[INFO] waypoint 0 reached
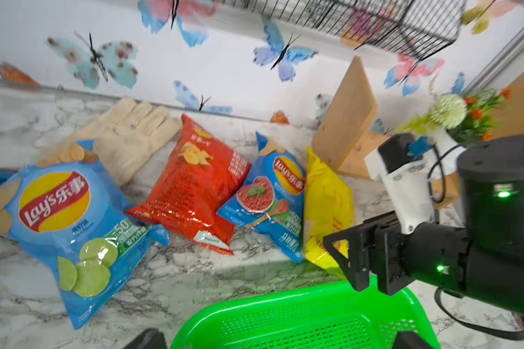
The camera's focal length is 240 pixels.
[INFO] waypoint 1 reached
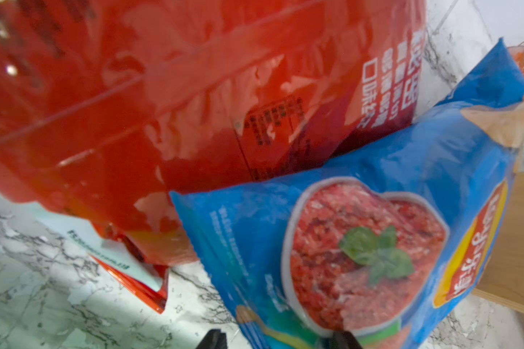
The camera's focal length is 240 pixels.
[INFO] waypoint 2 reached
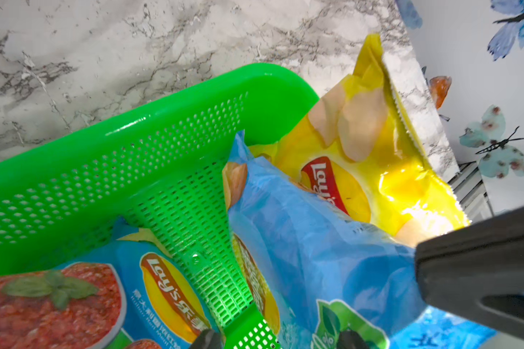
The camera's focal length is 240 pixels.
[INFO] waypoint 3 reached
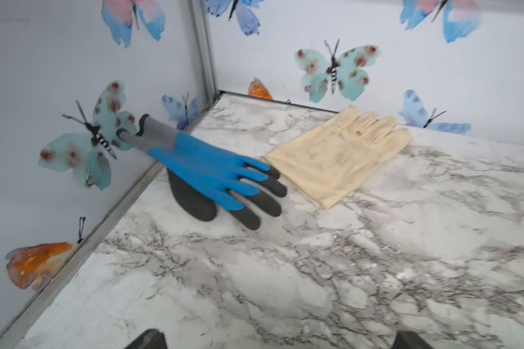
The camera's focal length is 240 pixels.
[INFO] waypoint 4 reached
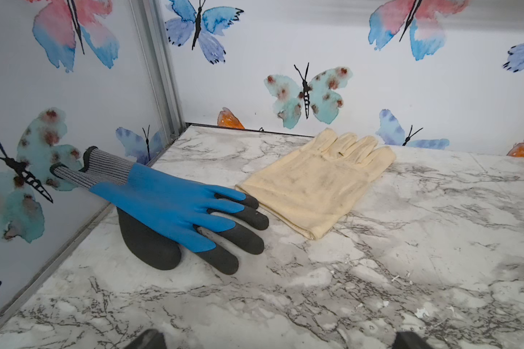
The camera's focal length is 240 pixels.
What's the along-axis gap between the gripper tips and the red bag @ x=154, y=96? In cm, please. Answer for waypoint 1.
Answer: 1.1 cm
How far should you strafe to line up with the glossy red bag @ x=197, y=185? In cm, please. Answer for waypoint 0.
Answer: 12.8 cm left
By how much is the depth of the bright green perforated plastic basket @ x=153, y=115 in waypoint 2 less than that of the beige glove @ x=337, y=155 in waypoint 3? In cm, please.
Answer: 18.6 cm
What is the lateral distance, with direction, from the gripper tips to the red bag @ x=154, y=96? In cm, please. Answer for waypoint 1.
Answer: 3.5 cm left
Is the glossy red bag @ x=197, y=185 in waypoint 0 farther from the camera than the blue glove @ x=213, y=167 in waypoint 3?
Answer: yes
